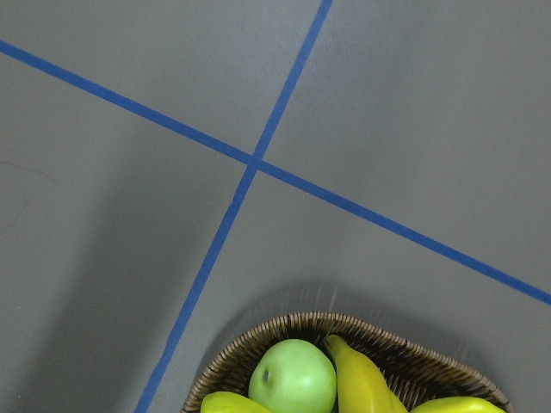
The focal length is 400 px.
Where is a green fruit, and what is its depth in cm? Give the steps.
Pixel: (294, 380)
Edges: (252, 376), (335, 376)
Apparent size = 335 - 252 = 83 px
Real size ~ 6.8 cm
Distance from the camera = focal length * real size / apparent size = 400 * 6.8 / 83 = 32.8 cm
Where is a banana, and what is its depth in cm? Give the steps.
Pixel: (364, 391)
Edges: (337, 378), (379, 370)
Apparent size = sqrt((379 - 337)**2 + (378 - 370)**2) = 43 px
Real size ~ 3.2 cm
Distance from the camera = focal length * real size / apparent size = 400 * 3.2 / 43 = 29.8 cm
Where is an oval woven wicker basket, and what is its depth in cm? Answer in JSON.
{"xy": [419, 374], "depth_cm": 35.7}
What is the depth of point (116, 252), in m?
0.357
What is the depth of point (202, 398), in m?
0.323
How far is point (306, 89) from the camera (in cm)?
38.7
